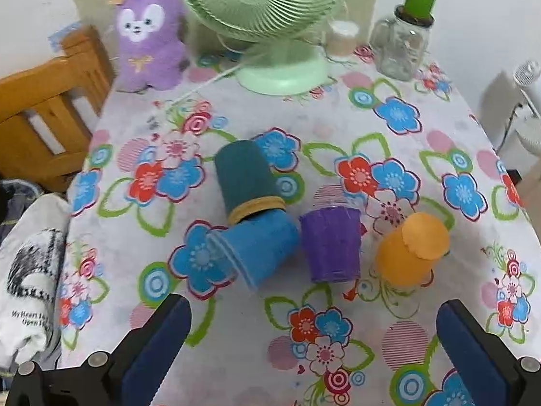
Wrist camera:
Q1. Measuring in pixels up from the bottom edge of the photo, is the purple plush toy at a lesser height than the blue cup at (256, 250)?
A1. no

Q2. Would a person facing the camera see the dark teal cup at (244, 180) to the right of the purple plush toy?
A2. no

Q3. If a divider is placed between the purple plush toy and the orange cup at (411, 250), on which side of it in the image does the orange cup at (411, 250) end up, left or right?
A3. right

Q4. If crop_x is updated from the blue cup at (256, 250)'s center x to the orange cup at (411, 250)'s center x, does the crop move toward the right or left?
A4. right

